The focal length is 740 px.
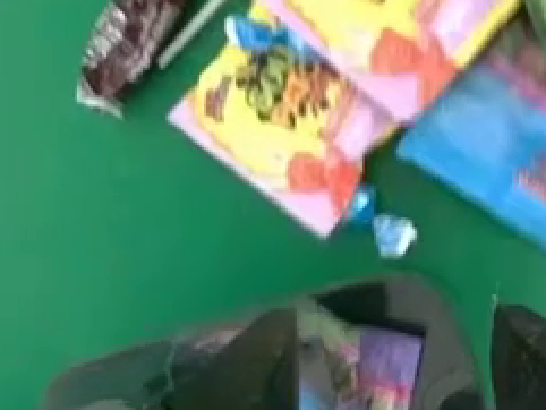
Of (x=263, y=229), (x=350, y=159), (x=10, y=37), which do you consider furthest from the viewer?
(x=10, y=37)

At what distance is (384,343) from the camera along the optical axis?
0.267 meters

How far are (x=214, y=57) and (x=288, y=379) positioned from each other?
0.736 feet

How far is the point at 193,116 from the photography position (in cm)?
28.9

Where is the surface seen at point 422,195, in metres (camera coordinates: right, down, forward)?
(0.057, -0.003, 0.277)

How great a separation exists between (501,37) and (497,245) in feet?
0.247

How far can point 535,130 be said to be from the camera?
10.05 inches

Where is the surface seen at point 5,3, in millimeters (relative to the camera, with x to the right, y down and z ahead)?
(-112, -85, 321)

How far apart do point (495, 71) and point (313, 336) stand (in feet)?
0.372

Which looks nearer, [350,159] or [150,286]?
[350,159]

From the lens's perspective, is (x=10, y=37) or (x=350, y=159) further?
(x=10, y=37)

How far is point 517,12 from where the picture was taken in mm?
256

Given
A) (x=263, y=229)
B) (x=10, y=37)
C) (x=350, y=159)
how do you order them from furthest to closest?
(x=10, y=37) → (x=263, y=229) → (x=350, y=159)

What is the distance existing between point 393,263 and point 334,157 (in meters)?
0.049

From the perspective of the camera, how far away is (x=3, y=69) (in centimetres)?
32.3

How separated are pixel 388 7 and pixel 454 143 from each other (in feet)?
0.174

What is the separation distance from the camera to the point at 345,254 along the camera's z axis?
0.286m

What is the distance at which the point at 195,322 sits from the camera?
1.001 ft

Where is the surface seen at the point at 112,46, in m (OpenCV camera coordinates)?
(-0.061, -0.061, 0.290)

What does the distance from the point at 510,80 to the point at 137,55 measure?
0.457 feet

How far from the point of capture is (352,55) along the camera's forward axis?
0.826ft

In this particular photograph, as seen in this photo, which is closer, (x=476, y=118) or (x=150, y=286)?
(x=476, y=118)

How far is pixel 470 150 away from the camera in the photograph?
261 millimetres
